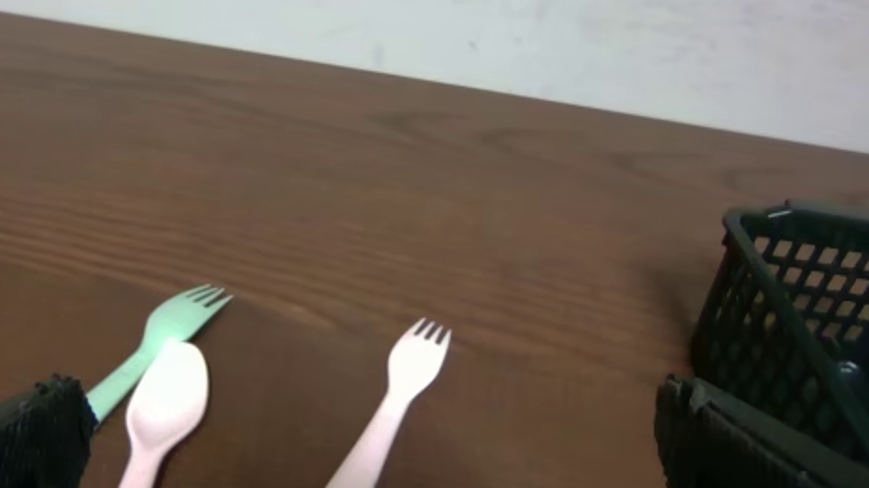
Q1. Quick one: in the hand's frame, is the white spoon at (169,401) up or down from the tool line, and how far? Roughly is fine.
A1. Down 5 in.

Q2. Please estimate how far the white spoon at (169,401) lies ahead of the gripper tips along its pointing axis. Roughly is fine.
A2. Approximately 5 in.

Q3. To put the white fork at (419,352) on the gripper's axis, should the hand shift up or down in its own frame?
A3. Down.

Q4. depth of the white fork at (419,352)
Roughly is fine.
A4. Approximately 12 in.

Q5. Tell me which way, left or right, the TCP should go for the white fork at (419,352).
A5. Right.

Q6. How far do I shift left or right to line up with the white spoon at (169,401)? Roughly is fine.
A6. Left 3 in.

